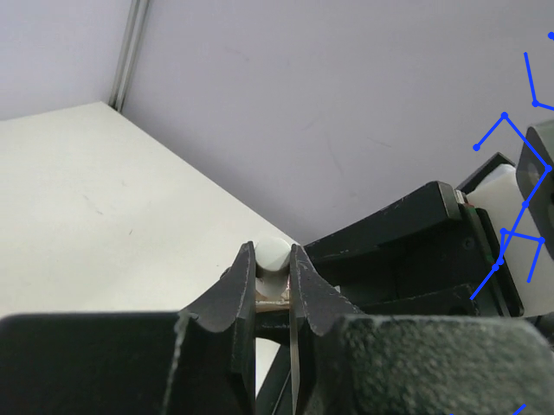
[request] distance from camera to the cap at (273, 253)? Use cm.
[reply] 13.6
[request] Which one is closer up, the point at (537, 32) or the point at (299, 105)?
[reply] point at (537, 32)
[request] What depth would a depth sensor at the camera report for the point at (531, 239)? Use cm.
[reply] 14.0
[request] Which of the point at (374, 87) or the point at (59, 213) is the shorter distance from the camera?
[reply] point at (59, 213)
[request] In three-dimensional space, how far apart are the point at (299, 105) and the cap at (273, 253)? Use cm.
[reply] 67.3
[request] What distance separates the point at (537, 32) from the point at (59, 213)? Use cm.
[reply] 87.0
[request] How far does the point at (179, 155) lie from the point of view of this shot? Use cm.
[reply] 92.3
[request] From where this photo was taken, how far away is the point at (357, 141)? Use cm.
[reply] 74.6
